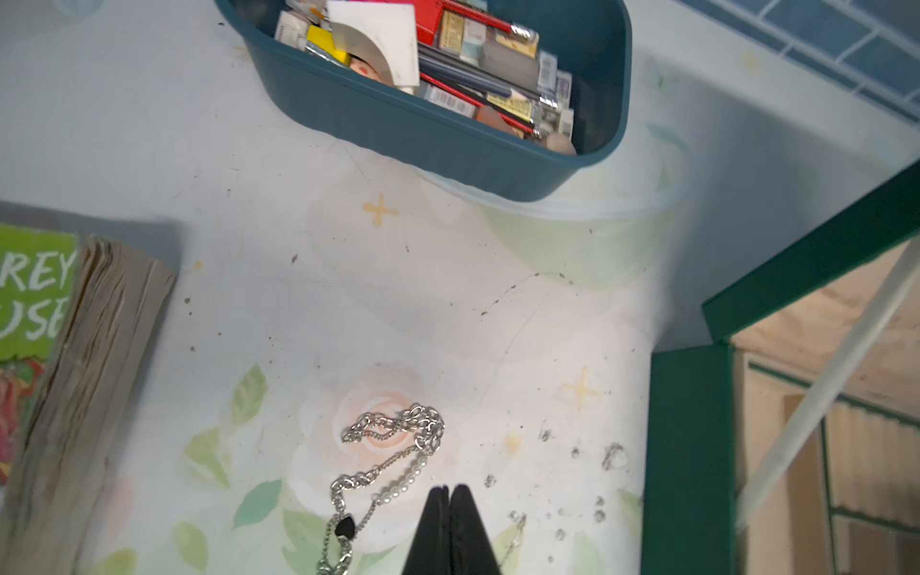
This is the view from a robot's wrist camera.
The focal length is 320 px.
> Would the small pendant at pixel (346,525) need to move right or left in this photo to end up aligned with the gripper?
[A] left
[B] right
B
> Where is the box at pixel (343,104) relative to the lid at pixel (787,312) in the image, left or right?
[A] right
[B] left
B
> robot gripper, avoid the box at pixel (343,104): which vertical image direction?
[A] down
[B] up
A
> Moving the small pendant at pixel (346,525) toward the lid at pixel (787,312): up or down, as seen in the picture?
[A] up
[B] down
A
